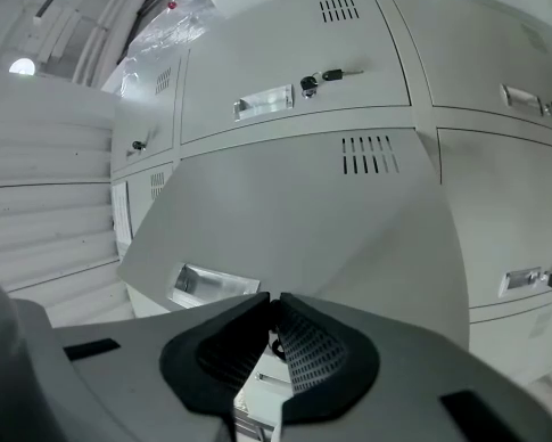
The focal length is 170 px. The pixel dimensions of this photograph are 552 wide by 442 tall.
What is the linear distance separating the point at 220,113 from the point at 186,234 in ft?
0.748

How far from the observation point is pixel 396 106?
172mm

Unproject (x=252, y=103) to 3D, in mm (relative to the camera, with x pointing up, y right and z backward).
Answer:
(194, -40, -246)

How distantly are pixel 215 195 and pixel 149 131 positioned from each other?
365 millimetres

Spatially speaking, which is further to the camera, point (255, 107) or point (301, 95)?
point (255, 107)

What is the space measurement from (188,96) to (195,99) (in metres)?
0.029

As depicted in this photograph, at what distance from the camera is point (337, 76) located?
6.63 inches

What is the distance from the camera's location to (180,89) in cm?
30.5

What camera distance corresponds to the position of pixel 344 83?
0.190m

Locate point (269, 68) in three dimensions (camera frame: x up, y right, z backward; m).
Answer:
(0.251, -0.011, -0.225)

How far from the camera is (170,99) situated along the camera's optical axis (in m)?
0.321

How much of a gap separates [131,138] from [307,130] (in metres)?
0.551

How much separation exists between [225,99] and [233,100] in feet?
0.066

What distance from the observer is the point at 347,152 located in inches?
7.21

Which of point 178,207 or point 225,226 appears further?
point 178,207

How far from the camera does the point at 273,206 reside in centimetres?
17.0

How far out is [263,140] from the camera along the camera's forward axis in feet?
0.816

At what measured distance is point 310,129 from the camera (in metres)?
0.220

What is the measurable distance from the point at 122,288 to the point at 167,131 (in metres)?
1.824

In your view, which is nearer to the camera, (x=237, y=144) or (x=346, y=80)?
(x=346, y=80)

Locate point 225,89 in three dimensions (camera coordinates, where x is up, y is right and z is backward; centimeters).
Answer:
(24.2, -9.3, -26.1)

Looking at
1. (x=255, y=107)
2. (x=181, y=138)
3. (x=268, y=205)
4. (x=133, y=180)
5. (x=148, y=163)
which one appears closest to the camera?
(x=268, y=205)

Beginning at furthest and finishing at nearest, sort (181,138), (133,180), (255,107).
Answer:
(133,180)
(181,138)
(255,107)
